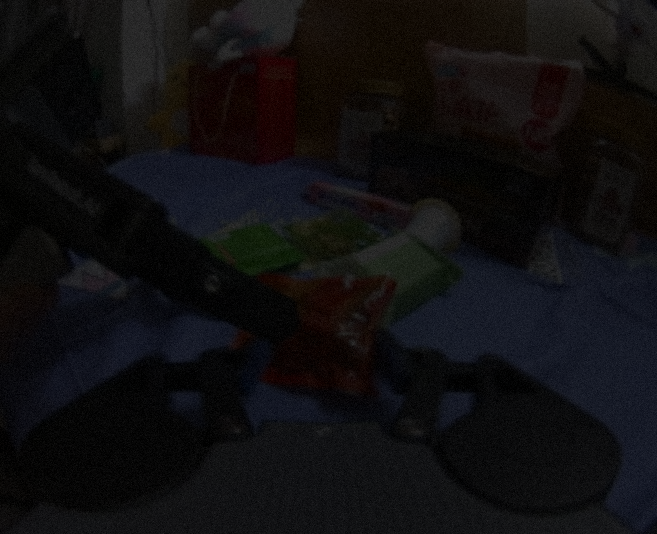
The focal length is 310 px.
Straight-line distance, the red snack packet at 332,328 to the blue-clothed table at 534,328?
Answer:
Looks like 13.7cm.
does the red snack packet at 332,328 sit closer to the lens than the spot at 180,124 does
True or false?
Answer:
True.
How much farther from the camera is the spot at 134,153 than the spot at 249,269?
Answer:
50.8cm, approximately.
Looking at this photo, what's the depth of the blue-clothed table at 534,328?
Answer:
It's roughly 16.0cm from the lens.
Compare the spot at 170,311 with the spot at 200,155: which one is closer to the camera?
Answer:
The spot at 170,311 is closer.
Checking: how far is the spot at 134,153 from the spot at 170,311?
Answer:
approx 77.1cm
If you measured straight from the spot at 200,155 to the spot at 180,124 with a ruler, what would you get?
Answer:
Roughly 14.0cm.
